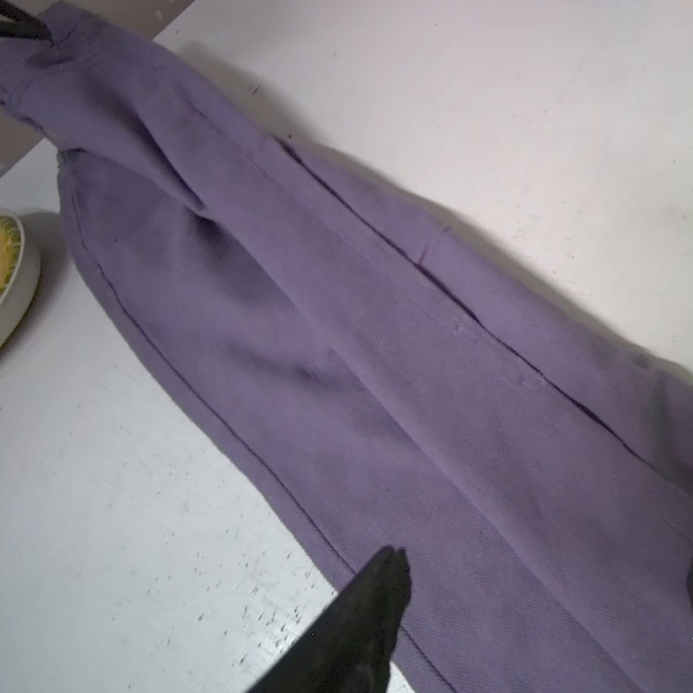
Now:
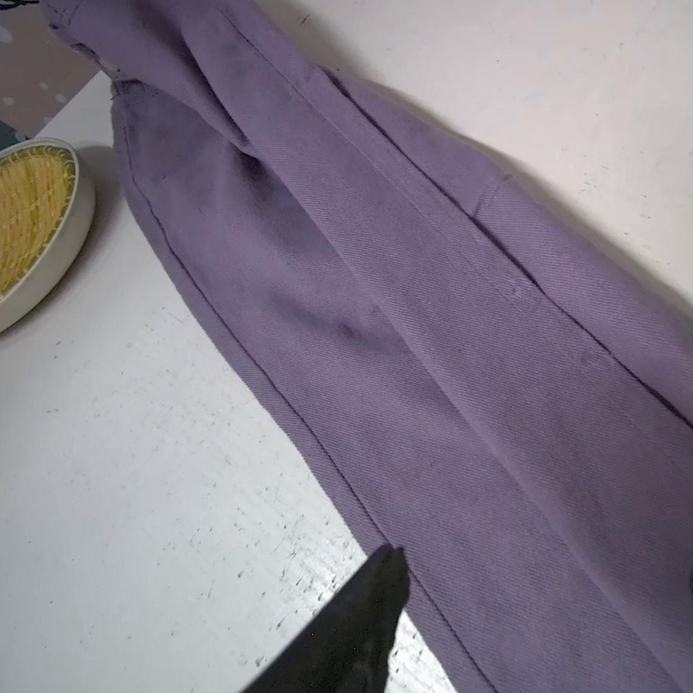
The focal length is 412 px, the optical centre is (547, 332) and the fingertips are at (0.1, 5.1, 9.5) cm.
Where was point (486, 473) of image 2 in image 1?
[437, 492]
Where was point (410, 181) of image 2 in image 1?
[360, 236]
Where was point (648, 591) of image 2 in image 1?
[580, 576]
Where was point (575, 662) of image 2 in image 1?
[523, 651]
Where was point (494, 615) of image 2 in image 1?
[448, 619]
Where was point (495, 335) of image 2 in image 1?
[441, 367]
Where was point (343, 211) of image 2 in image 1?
[298, 266]
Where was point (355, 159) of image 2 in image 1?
[308, 218]
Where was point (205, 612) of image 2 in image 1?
[164, 660]
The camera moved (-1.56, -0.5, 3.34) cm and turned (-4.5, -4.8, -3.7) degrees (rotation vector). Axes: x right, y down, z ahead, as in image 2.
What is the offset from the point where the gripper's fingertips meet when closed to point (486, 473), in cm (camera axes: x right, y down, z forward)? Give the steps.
In image 1: (437, 492)
Lens distortion: small, but non-square pixels can throw off triangulation
Depth by eye ≈ 20.4 cm
Right of the camera ≈ -3.0 cm
Down from the camera ≈ 6.6 cm
From the fingertips = (right, down, depth) - fingertips = (-3.0, 6.6, 20.4) - (0.1, 5.1, 9.5) = (-3.1, 1.5, 10.9) cm
Would the fingertips close on that exact spot? no
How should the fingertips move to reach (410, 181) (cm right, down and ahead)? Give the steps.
In image 1: (360, 236)
Lens distortion: small, but non-square pixels can throw off triangulation
Depth by eye ≈ 25.0 cm
Right of the camera ≈ -8.3 cm
Down from the camera ≈ -8.5 cm
From the fingertips = (right, down, depth) - fingertips = (-8.3, -8.5, 25.0) - (0.1, 5.1, 9.5) = (-8.4, -13.6, 15.5) cm
Would the fingertips close on that exact spot? no
